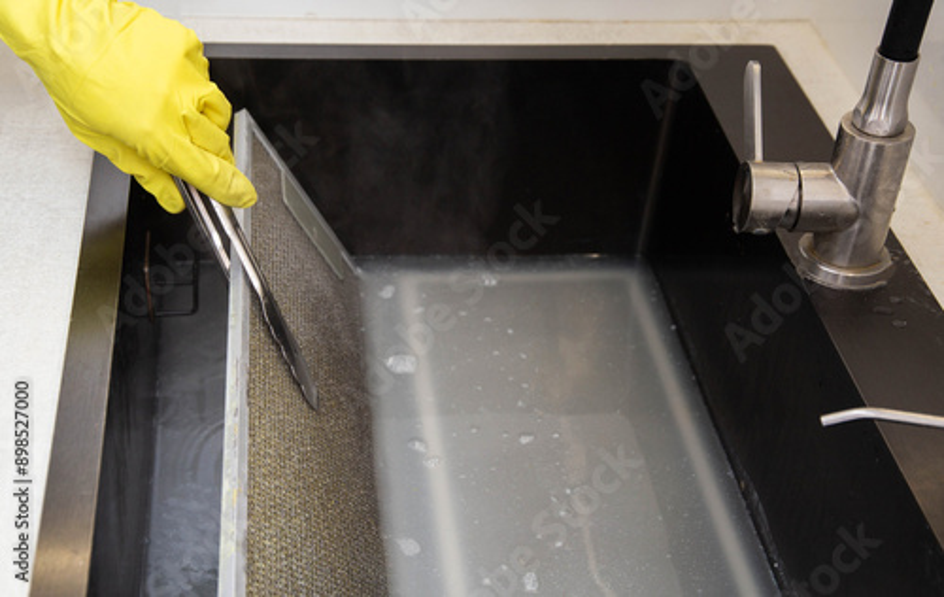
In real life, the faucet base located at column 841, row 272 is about 6 cm long.
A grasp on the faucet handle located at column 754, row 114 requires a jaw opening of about 1 cm.
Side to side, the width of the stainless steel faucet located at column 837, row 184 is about 10 cm.
